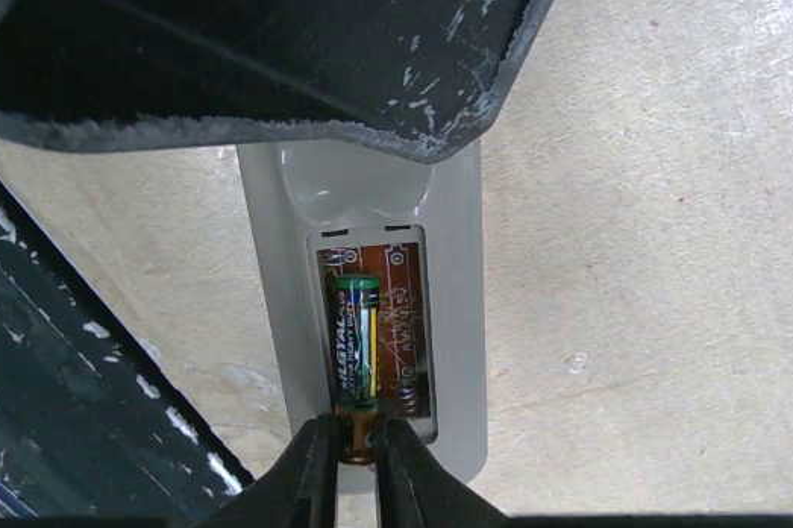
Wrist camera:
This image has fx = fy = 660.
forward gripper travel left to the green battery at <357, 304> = 1.1 cm
